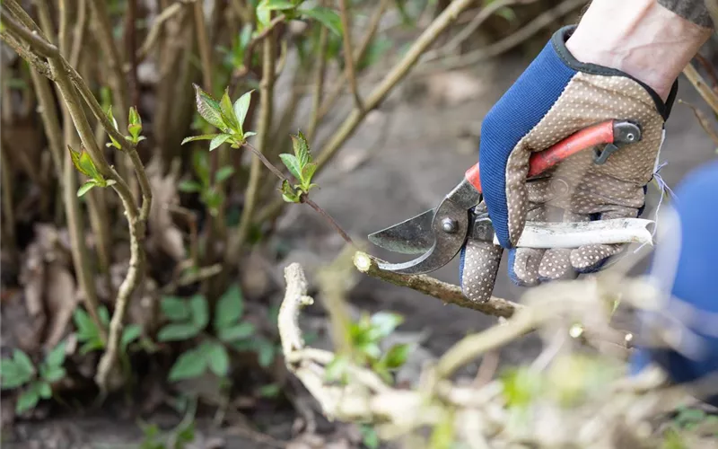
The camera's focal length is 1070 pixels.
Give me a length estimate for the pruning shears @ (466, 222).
8.0 in
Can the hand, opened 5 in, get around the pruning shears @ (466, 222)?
yes
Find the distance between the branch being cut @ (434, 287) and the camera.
31.1 in
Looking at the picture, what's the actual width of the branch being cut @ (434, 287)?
0.4 in
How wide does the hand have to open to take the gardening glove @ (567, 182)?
4.7 in
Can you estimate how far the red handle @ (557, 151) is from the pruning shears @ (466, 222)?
3.5 in
